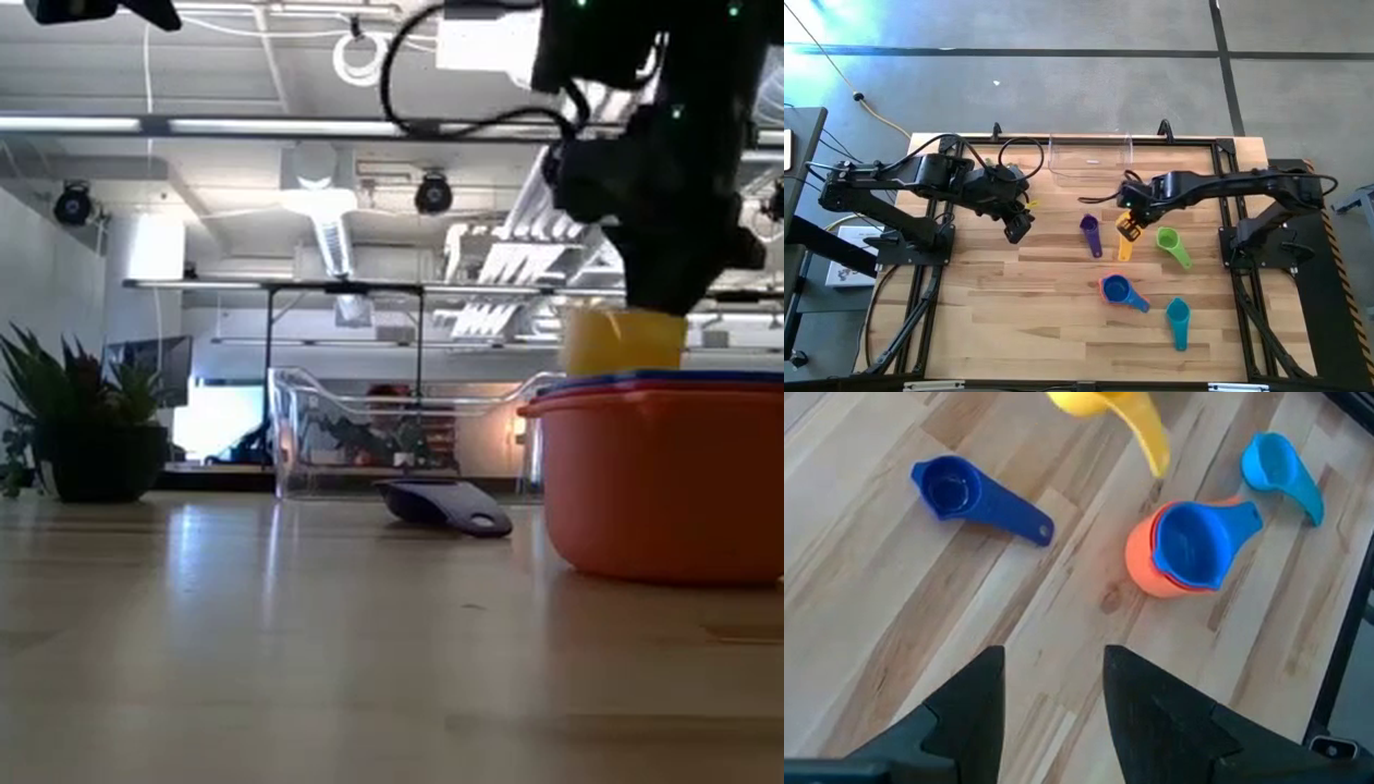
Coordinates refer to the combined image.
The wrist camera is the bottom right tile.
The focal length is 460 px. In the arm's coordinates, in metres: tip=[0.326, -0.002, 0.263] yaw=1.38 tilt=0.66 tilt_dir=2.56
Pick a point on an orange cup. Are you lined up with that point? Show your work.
Orange cup: at (1144, 567)
Spot straight below the gripper: (933, 695)
Offset right in the picture ~ 0.170 m
Offset up in the picture ~ 0.108 m
Picture right, in the arm's axes = (cos(yaw), sin(yaw)) = (cos(1.38), sin(1.38)) = (0.190, 0.982)
Picture up, in the arm's axes = (-sin(yaw), cos(yaw)) = (-0.982, 0.190)
Move = offset right * picture right + offset up * picture up = 0.170 * (0.190, 0.982) + 0.108 * (-0.982, 0.190) = (-0.074, 0.187) m
Target = tip + move = (0.326, -0.002) + (-0.074, 0.187) = (0.252, 0.185) m
Length of the move = sqrt((-0.074)**2 + 0.187**2) = 0.201 m
Lined up (within 0.02 m)? 0.201 >= 0.02, so no
